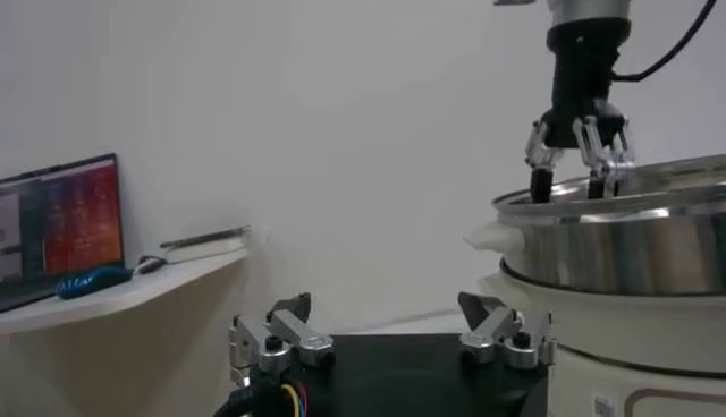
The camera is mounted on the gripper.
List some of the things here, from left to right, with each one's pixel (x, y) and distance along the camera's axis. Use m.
- white shelf: [53, 311], 0.425 m
- laptop: [58, 222], 0.761 m
- blue computer mouse: [101, 278], 0.505 m
- book: [233, 240], 0.671 m
- white electric cooker: [632, 284], 0.250 m
- stainless steel pot: [664, 233], 0.237 m

